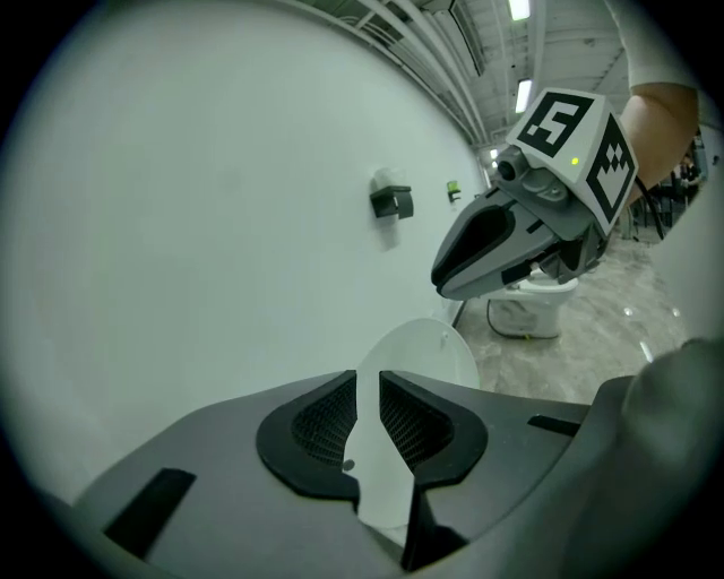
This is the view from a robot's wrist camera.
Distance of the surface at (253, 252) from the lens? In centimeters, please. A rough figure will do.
37
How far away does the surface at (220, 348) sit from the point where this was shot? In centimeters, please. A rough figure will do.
31
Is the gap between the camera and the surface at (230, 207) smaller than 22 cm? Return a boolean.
false
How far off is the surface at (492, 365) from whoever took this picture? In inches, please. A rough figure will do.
35
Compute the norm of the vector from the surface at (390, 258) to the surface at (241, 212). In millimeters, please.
585
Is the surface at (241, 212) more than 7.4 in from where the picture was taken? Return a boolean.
true
